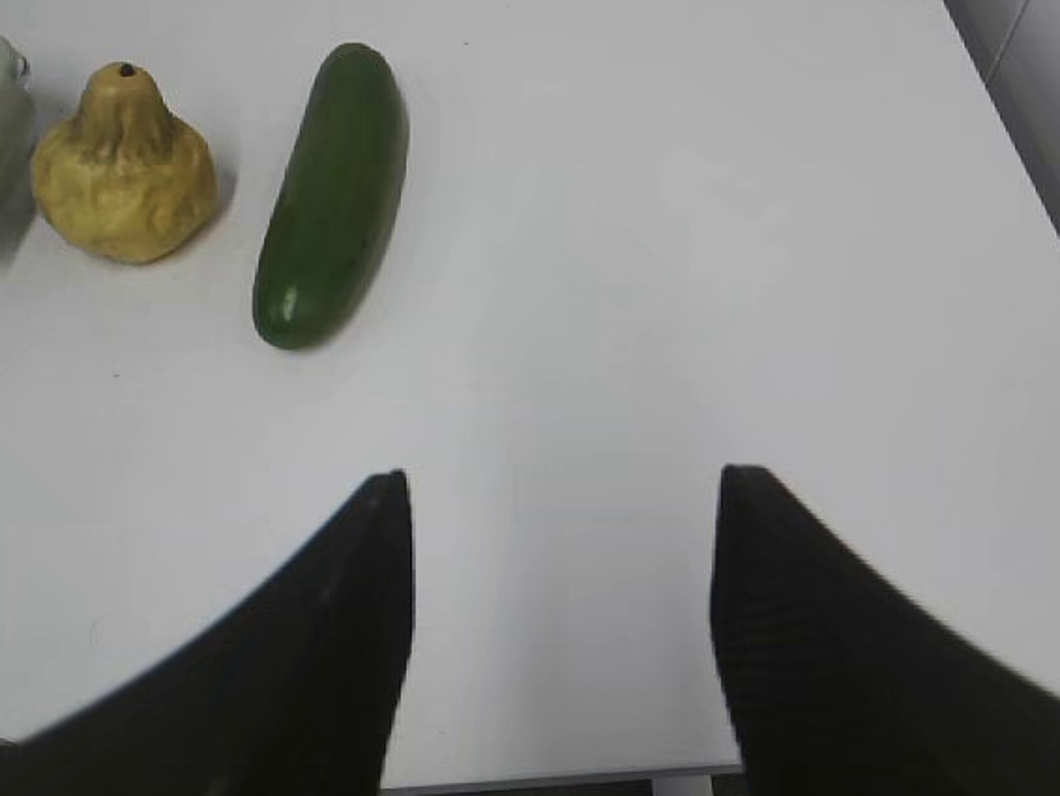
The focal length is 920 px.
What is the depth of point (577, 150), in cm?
48.2
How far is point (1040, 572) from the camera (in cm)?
35.0
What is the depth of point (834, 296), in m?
0.427
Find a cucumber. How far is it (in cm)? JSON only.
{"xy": [332, 195], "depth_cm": 41.1}
